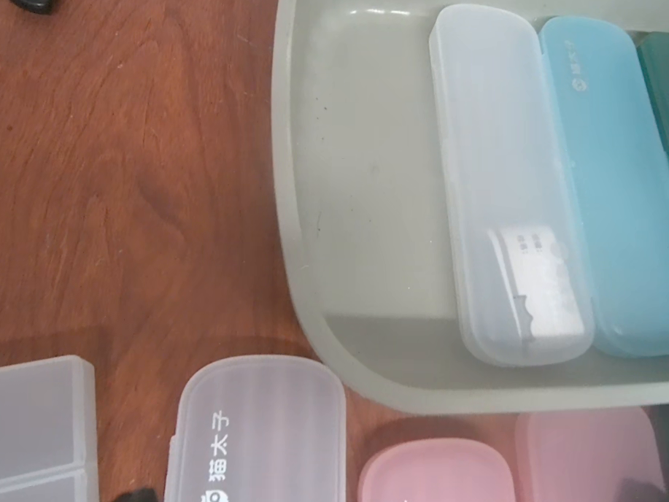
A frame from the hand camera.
distant one of the spot at pixel (609,461), the spot at pixel (477,97): spot at pixel (477,97)
the spot at pixel (230,37) or the spot at pixel (287,415) farther away: spot at pixel (230,37)
distance camera to the spot at pixel (555,473) (centimeters): 25
the spot at pixel (211,113) depth from viewpoint (centimeters): 29
depth to the spot at pixel (513,168) (centimeters): 28
